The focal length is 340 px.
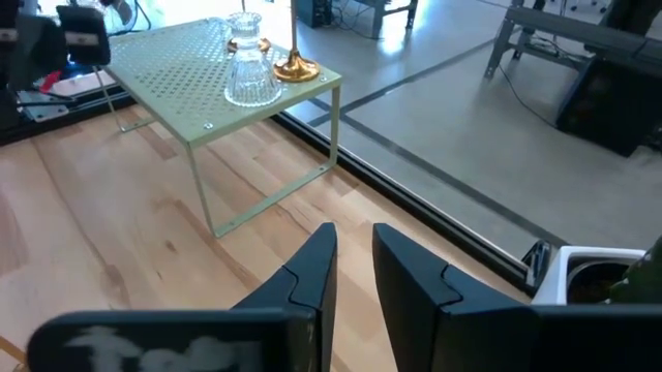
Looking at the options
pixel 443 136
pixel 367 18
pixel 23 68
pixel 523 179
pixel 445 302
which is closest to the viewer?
pixel 445 302

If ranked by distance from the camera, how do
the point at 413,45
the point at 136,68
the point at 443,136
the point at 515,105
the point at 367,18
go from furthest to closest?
the point at 367,18
the point at 413,45
the point at 515,105
the point at 443,136
the point at 136,68

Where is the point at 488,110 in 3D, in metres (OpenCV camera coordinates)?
(1.128, -0.526, 2.374)

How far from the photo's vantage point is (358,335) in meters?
0.357

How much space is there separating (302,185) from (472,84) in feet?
8.359

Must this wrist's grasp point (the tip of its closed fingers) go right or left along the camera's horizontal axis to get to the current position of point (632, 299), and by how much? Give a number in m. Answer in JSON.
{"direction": "right", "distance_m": 0.189}

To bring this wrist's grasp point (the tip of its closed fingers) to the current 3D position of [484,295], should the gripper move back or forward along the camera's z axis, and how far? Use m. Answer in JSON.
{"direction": "back", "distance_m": 0.046}

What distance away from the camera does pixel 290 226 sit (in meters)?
0.460

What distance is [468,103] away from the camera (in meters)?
2.425

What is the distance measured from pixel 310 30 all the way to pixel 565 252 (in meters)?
3.489

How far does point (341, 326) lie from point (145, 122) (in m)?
0.510

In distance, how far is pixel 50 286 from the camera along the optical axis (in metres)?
0.376

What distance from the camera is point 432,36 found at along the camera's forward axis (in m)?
3.367

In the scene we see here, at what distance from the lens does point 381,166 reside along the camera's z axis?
6.091 feet

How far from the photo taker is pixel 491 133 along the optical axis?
2.159m

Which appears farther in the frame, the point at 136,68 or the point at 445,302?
the point at 136,68

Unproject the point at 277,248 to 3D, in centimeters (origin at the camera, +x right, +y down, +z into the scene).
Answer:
(-6.6, 8.2, 43.3)

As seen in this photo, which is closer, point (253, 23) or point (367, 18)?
point (253, 23)

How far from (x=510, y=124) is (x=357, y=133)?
3.481 feet

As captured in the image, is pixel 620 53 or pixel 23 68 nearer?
pixel 23 68

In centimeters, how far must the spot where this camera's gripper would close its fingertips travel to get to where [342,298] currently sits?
30.0

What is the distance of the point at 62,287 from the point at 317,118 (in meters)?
1.890

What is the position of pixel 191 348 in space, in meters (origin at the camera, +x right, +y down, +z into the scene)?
(-0.014, 0.017, 0.034)

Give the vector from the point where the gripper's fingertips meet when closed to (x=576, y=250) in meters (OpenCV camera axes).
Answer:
(0.196, 0.037, 0.169)

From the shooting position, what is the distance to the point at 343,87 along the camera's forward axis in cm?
250.8

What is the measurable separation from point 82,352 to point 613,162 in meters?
2.609

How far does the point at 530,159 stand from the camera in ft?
6.477
